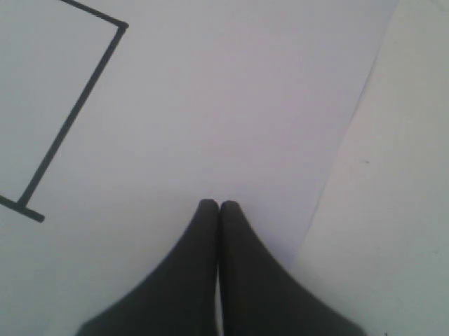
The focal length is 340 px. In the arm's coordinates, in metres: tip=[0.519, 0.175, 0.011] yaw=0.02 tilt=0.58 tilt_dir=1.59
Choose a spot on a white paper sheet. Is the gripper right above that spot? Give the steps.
White paper sheet: at (231, 105)
Going straight down, the gripper lands at: (221, 244)
Gap right in the picture ≈ 0.003 m
Gap up in the picture ≈ 0.056 m
Picture right, in the arm's axes = (cos(yaw), sin(yaw)) = (cos(0.02), sin(0.02)) = (1.000, 0.020)
Picture up, in the arm's axes = (-sin(yaw), cos(yaw)) = (-0.020, 1.000)
Move = gap right · picture right + gap up · picture up = 0.003 · (1.000, 0.020) + 0.056 · (-0.020, 1.000) = (0.002, 0.056) m
Target = tip + move = (0.519, 0.175) + (0.002, 0.056) = (0.521, 0.231) m
Distance to move = √(0.002² + 0.056²) = 0.056 m
Lined up (within 0.02 m)? 0.056 ≥ 0.02, so no
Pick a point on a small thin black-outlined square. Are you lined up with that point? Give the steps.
Small thin black-outlined square: at (42, 92)
Going straight down, the gripper lands at: (221, 244)
Gap right in the picture ≈ -0.073 m
Gap up in the picture ≈ 0.058 m
Picture right, in the arm's axes = (cos(yaw), sin(yaw)) = (cos(0.02), sin(0.02)) = (1.000, 0.020)
Picture up, in the arm's axes = (-sin(yaw), cos(yaw)) = (-0.020, 1.000)
Move = gap right · picture right + gap up · picture up = -0.073 · (1.000, 0.020) + 0.058 · (-0.020, 1.000) = (-0.074, 0.057) m
Target = tip + move = (0.519, 0.175) + (-0.074, 0.057) = (0.445, 0.232) m
Distance to move = √((-0.074)² + 0.057²) = 0.093 m
Lined up (within 0.02 m)? 0.093 ≥ 0.02, so no
